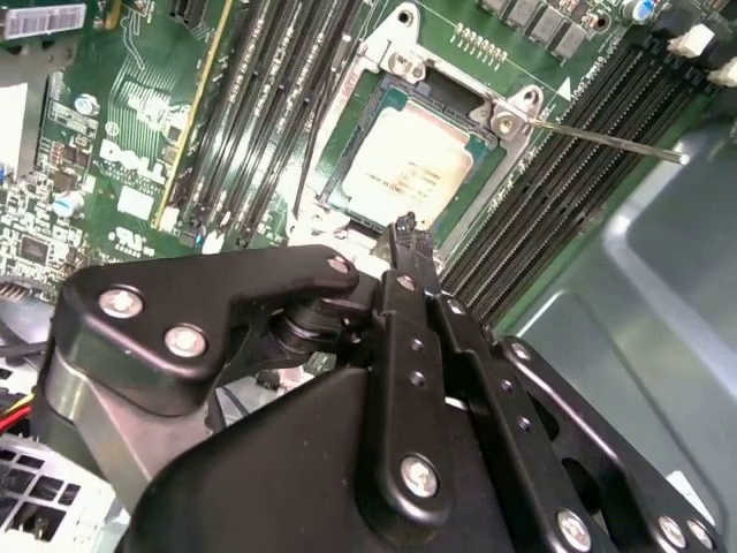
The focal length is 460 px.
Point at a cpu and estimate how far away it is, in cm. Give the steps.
Pixel: (409, 173)
Edges: (375, 222), (439, 119)
Apparent size = √((439 - 375)² + (222 - 119)²) = 121 px
Physical size ≈ 4.8 cm
Depth = focal length · physical size / apparent size = 460 · 4.8 / 121 = 18.2 cm
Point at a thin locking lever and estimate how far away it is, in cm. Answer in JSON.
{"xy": [599, 138], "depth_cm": 13.4}
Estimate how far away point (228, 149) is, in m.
0.179
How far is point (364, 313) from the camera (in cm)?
11.5
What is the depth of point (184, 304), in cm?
7.8
